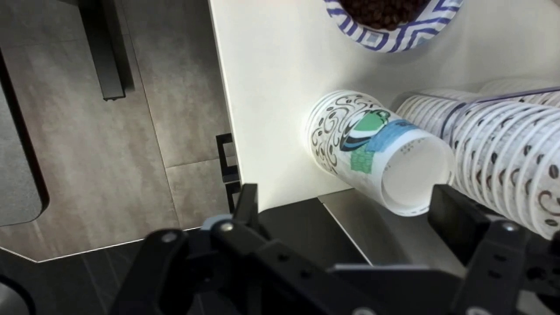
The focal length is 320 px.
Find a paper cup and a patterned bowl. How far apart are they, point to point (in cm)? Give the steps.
Paper cup: pixel (390, 159), depth ≈ 21.7 cm
Patterned bowl: pixel (383, 40), depth ≈ 28.7 cm
Gap in the image plane ≈ 10.7 cm
Depth gap = 28.7 - 21.7 = 7.0 cm
Distance = √(gap in the image plane² + depth gap²) = √(10.7² + 7.0²) = 12.8 cm
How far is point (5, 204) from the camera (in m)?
0.303
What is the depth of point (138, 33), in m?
1.027
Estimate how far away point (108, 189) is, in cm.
118.2
